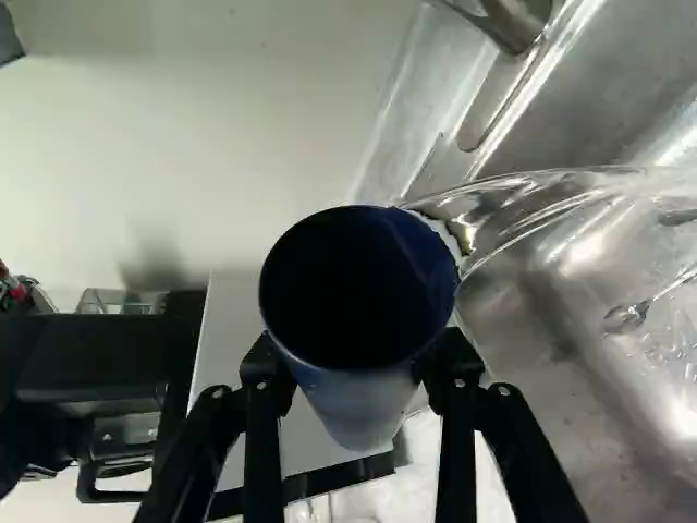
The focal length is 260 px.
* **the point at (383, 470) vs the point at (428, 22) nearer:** The point at (428, 22).
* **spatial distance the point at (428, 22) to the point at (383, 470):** 60.4 cm.
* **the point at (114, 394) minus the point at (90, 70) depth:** 7.3 cm.
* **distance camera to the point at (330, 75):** 35.3 cm.
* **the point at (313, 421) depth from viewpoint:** 39.1 cm.
